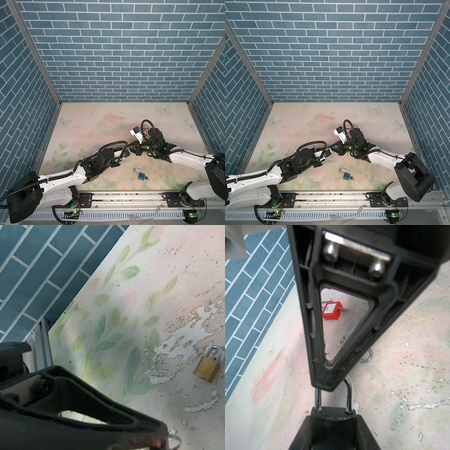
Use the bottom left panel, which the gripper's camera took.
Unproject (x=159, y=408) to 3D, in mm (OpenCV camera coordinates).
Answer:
(53, 73, 303)

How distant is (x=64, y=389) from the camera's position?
0.156m

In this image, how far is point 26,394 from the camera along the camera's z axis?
0.467 feet

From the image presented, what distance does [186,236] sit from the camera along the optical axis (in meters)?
0.410

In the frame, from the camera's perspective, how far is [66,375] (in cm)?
16.3

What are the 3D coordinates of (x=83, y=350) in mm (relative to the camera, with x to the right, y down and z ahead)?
(-44, 22, 491)

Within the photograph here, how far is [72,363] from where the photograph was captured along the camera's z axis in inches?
19.58

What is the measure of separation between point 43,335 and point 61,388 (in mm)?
510

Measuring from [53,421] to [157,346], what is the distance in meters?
0.246

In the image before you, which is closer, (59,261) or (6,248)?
(6,248)

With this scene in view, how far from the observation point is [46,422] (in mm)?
115

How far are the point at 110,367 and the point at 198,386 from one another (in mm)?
158

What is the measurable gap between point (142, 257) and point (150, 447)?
400 millimetres

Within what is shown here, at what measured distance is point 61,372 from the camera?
0.165 metres

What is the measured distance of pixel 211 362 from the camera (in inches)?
10.51

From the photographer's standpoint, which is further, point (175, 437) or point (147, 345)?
point (147, 345)

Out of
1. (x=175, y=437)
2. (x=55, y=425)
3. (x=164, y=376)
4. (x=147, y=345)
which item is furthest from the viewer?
(x=147, y=345)

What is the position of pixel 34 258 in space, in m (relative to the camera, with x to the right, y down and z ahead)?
(-0.158, -0.154, 0.632)

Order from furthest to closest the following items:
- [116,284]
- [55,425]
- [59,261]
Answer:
[59,261], [116,284], [55,425]

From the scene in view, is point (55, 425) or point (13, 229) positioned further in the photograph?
point (13, 229)

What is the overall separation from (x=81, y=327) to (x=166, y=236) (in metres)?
0.213

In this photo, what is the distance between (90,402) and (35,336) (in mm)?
562

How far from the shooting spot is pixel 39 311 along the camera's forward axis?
69.3 centimetres
